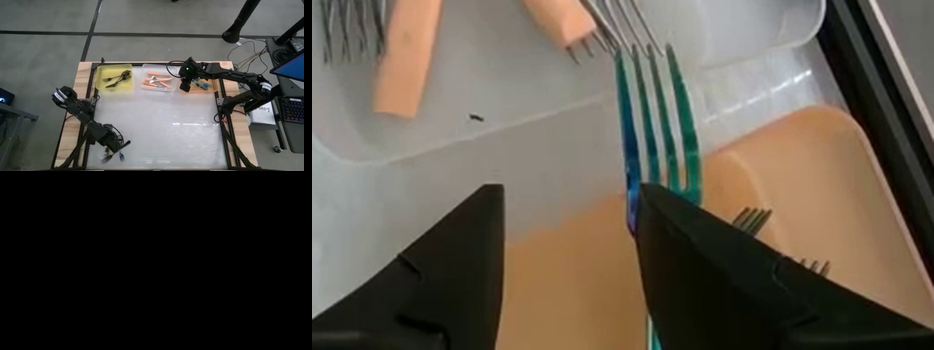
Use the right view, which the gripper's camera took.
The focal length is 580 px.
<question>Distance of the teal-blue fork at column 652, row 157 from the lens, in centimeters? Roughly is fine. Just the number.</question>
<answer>19</answer>
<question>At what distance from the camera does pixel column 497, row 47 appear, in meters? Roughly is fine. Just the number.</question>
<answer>0.25</answer>
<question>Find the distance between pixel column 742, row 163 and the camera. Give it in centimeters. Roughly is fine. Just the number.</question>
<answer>28</answer>
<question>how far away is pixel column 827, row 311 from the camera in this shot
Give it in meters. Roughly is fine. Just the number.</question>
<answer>0.07</answer>
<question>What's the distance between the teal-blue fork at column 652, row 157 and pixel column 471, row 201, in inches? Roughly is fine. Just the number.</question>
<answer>4</answer>
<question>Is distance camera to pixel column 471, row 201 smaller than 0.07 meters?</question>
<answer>No</answer>
